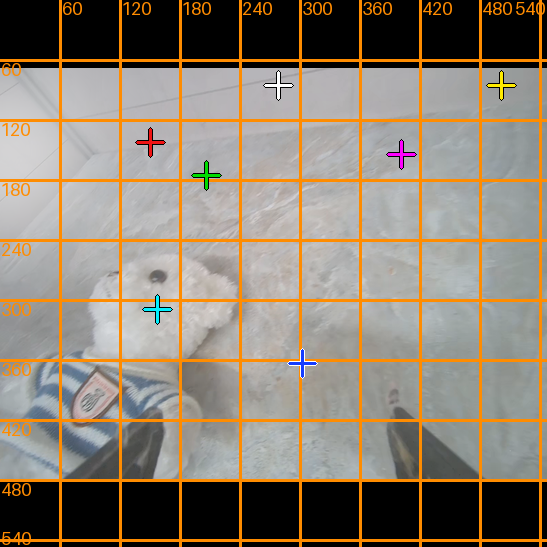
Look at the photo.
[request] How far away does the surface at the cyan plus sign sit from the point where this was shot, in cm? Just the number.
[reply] 21.7
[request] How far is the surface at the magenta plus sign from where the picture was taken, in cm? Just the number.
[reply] 36.6
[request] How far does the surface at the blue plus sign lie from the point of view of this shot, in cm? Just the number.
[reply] 23.3
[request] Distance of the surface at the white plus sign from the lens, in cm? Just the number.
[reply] 46.0
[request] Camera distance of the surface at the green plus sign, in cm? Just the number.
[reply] 47.0
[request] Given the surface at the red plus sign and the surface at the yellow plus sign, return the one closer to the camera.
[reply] surface at the yellow plus sign
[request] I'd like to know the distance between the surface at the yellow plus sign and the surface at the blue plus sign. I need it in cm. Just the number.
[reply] 49.8
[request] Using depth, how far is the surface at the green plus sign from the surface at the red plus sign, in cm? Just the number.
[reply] 28.7
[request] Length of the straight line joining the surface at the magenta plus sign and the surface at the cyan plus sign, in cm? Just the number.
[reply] 39.7
